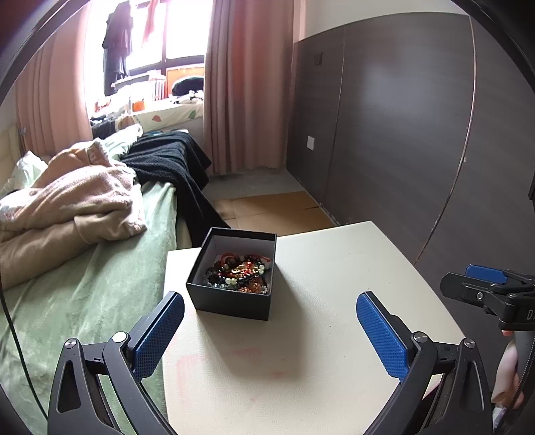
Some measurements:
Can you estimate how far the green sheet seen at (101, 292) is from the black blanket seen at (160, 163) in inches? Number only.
19.6
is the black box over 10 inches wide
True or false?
False
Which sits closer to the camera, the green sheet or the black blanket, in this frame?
green sheet
